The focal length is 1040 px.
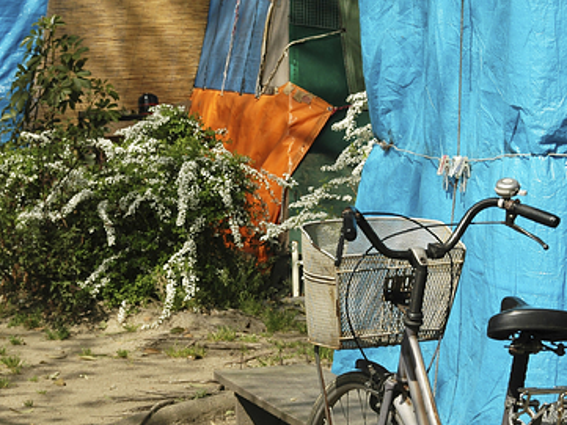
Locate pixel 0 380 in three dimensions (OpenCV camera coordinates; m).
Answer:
(-1.71, 1.02, 6.39)

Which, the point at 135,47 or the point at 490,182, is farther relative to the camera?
the point at 135,47

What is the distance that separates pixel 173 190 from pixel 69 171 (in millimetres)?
803

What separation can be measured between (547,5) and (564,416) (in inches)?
69.5

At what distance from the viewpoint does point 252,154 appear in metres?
8.93

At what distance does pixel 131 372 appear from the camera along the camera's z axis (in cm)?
665

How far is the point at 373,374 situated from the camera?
340 centimetres

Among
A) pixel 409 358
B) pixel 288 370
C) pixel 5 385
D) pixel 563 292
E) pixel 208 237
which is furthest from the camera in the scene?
pixel 208 237

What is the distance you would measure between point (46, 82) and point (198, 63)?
8.66 feet

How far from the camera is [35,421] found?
5.74 meters

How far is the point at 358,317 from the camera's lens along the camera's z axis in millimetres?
3240

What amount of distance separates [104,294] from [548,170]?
4.54 metres

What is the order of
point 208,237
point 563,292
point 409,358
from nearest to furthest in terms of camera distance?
point 409,358 → point 563,292 → point 208,237

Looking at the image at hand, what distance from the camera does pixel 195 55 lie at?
35.9 ft

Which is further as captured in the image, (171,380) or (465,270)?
(171,380)

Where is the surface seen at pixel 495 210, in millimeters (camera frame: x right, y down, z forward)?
(838, -6, 4076)

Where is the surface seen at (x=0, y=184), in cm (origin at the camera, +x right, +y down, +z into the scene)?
(-217, -22, 808)

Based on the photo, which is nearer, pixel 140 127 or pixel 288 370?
pixel 288 370

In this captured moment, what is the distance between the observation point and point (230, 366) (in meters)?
6.73

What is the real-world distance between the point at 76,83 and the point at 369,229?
5.74 metres

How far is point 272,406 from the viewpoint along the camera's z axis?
4.45 meters

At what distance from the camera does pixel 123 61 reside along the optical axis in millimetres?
10852

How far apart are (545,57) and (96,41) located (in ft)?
25.1
